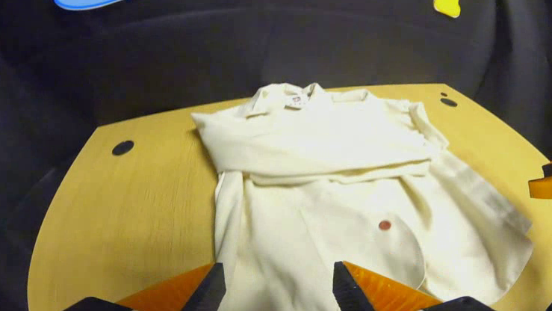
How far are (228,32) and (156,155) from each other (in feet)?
1.041

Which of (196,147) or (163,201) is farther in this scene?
(196,147)

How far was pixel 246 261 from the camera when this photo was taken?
0.233 meters

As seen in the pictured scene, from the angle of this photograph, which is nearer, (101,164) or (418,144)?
(418,144)

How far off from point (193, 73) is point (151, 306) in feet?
1.728

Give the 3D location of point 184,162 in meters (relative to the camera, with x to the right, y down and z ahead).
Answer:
(-0.159, 0.014, 0.391)

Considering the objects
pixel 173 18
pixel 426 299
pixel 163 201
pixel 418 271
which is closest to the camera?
pixel 426 299

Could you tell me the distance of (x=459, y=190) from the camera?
0.272 m

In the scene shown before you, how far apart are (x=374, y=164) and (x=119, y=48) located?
55.4 cm

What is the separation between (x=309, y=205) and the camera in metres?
0.288

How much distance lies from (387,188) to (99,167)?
525 millimetres

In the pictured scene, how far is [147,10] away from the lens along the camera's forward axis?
339mm

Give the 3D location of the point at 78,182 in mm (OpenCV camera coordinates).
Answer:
(-404, 61, 360)

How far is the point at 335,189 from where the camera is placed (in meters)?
0.300

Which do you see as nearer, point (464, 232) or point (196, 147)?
point (464, 232)

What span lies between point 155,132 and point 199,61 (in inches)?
8.02

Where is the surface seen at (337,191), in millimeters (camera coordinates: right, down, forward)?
(79, 52, 298)

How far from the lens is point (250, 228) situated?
267mm

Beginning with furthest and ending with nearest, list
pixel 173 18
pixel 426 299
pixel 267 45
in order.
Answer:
1. pixel 267 45
2. pixel 173 18
3. pixel 426 299

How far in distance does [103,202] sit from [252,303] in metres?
0.304

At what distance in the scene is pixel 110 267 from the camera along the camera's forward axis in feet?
0.740

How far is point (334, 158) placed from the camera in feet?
1.016

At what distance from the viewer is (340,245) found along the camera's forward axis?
0.238 meters
